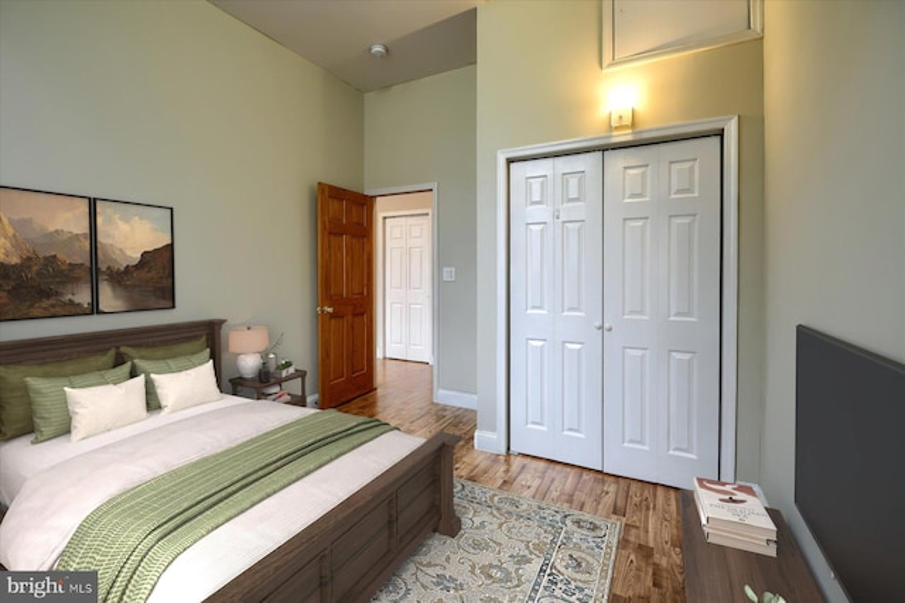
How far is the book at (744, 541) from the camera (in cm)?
140.0
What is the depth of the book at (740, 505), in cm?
147.2
